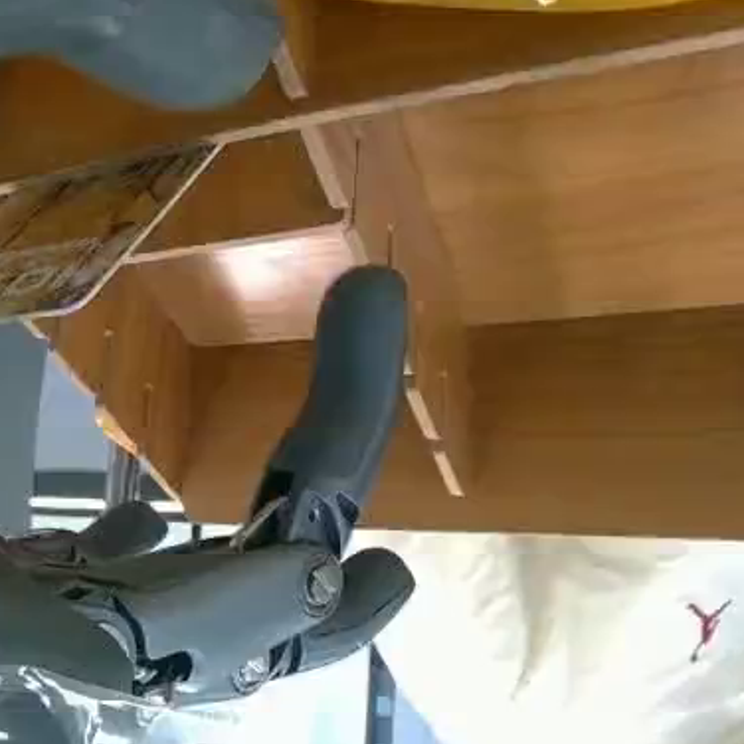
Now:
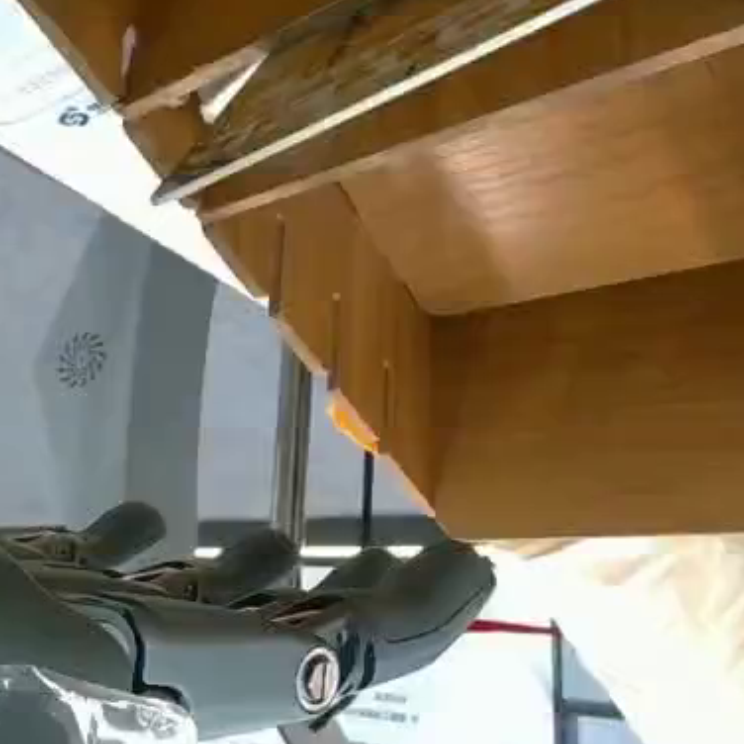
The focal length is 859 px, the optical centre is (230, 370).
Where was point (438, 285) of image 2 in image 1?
[196, 325]
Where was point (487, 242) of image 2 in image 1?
[232, 297]
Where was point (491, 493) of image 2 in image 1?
[222, 489]
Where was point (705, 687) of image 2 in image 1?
[451, 639]
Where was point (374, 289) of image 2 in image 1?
[144, 326]
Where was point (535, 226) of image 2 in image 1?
[265, 290]
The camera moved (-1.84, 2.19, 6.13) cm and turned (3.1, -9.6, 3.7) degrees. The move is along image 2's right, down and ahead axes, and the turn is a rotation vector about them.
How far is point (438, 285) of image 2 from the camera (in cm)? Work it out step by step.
Same point in image 1: (196, 325)
Lens distortion: small
Corrected for the turn = (196, 325) rotated by (-3.1, 9.6, -3.7) degrees = (339, 369)
Disparity in x = 339 - 438 = -99 px
Pixels from centre = 339 - 230 = 109 px
Depth = (focal length * move right - pixels from centre * move ahead) / disparity = (859 * (-1.84) - 109 * 6.13) / (-99) = (-1580.56 - 668.17) / (-99) = -2248.73 / (-99) = 22.7 cm
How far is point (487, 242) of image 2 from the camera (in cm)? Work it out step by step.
Same point in image 1: (232, 297)
Lens distortion: small
Corrected for the turn = (232, 297) rotated by (-3.1, 9.6, -3.7) degrees = (374, 338)
Disparity in x = 374 - 487 = -113 px
Pixels from centre = 374 - 230 = 144 px
Depth = (focal length * move right - pixels from centre * move ahead) / disparity = (859 * (-1.84) - 144 * 6.13) / (-113) = (-1580.56 - 882.72) / (-113) = -2463.28 / (-113) = 21.8 cm
